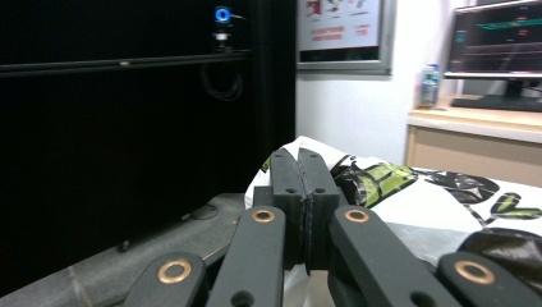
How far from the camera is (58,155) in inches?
42.36

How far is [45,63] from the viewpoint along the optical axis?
0.959 metres

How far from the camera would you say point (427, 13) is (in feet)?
4.040

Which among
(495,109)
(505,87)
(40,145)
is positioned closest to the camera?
(40,145)

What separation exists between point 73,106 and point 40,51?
20.8cm

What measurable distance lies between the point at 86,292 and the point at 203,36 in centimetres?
134.4

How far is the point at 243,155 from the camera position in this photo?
1.757m

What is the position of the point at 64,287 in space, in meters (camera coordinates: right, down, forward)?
(-0.984, 0.638, 1.320)

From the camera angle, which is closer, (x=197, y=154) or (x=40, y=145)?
(x=40, y=145)

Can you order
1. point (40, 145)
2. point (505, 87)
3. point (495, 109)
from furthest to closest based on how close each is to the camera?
point (505, 87), point (495, 109), point (40, 145)

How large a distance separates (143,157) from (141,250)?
0.583 m

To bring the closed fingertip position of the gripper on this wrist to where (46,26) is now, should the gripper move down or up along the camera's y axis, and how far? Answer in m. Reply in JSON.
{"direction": "up", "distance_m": 0.445}

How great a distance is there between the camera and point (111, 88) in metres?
1.137

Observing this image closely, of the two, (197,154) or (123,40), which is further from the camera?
(197,154)

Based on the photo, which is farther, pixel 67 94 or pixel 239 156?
pixel 239 156

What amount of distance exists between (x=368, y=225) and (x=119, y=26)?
51.14 inches

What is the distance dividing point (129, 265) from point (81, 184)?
1.796 ft

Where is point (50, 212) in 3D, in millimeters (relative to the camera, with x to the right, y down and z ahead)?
(-885, 237, 1110)

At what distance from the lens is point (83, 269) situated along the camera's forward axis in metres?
1.434

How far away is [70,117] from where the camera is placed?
1068mm

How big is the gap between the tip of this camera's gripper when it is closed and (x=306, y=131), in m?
1.725

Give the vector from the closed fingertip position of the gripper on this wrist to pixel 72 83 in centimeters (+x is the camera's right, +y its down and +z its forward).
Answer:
(-75.5, -27.4, 92.7)

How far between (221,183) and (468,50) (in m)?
1.533

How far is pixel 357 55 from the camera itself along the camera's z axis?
1411mm

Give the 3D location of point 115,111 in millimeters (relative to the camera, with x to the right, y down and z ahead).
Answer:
(-655, -180, 1175)

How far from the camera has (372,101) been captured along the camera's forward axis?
144.0cm

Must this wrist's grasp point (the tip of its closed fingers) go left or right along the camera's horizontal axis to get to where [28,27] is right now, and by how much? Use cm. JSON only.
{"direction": "left", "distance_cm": 80.6}
